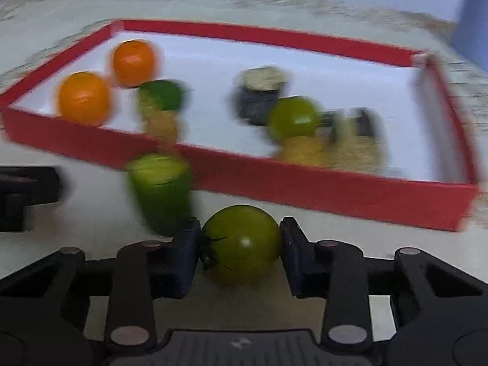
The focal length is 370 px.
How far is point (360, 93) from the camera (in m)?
0.310
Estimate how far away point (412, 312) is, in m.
0.066
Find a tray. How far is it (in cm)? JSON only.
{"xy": [429, 188], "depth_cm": 16.8}
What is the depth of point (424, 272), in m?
0.078
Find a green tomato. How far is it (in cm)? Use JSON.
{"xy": [244, 238], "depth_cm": 12.4}
